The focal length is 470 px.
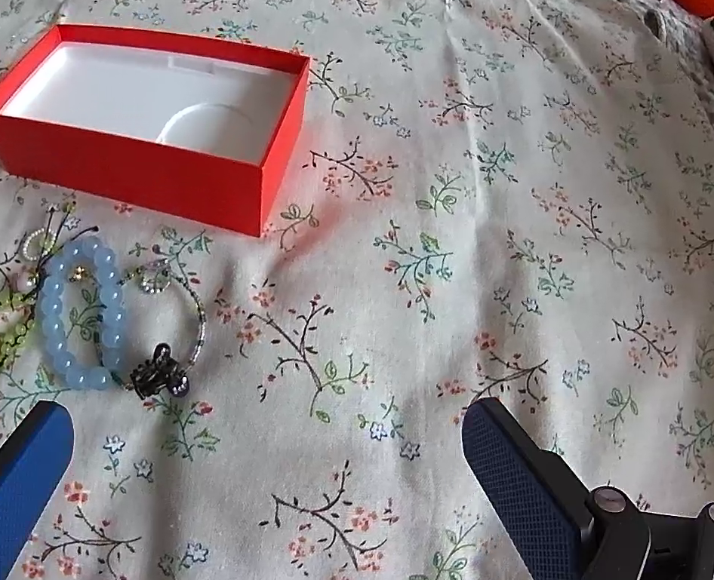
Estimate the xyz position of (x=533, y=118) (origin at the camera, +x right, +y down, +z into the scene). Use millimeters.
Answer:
(143, -130, 330)

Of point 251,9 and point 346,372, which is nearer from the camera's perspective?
point 346,372

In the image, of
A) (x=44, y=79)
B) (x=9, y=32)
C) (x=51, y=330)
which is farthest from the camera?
(x=9, y=32)

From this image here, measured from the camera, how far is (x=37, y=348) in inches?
7.58

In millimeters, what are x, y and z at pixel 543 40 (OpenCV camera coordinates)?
(187, -227, 369)

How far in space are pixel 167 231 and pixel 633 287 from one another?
289 millimetres

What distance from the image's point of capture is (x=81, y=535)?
15.8 cm

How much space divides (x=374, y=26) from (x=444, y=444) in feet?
1.046

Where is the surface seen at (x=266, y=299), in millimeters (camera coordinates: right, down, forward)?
(-45, 5, 227)

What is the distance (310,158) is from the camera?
277mm

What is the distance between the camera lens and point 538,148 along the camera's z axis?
317 mm

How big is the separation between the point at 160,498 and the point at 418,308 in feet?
0.510

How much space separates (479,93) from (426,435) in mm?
255

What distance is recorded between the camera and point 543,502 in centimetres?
7.7

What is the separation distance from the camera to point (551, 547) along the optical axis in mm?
72

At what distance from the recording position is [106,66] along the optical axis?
23.4 centimetres

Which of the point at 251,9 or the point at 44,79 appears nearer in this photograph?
the point at 44,79

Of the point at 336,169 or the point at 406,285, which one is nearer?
the point at 406,285

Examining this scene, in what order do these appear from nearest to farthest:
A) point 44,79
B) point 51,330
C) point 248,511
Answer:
point 248,511, point 51,330, point 44,79

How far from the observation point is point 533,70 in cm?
35.6

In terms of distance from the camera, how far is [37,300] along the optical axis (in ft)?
0.662

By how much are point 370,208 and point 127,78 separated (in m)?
0.167

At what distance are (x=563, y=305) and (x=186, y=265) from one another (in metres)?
0.212
